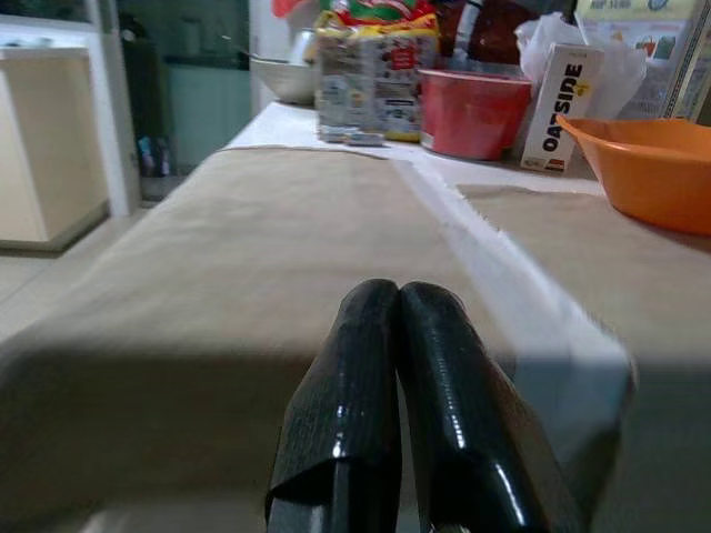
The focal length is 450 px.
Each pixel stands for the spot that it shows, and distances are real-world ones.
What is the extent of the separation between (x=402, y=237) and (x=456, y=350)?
19.7 cm

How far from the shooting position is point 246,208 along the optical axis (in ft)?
0.936

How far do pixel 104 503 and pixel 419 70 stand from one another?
46.8cm

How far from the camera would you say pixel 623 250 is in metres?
0.280

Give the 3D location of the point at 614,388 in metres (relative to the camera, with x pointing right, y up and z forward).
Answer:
(0.104, -0.051, 0.184)

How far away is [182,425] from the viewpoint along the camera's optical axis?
0.171m

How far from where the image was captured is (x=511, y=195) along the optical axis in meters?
0.369

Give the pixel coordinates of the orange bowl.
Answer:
(651, 168)

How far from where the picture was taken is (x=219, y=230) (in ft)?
0.815

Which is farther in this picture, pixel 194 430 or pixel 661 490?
pixel 661 490

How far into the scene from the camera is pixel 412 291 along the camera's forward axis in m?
0.092

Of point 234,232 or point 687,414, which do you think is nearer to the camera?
point 687,414

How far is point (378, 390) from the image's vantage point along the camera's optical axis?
63 mm

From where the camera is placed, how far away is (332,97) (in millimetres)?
551

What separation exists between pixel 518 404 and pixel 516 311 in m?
0.139

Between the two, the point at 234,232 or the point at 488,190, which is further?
the point at 488,190

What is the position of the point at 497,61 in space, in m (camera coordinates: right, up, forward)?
(0.164, 0.245, 0.542)

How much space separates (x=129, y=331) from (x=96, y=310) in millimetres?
21
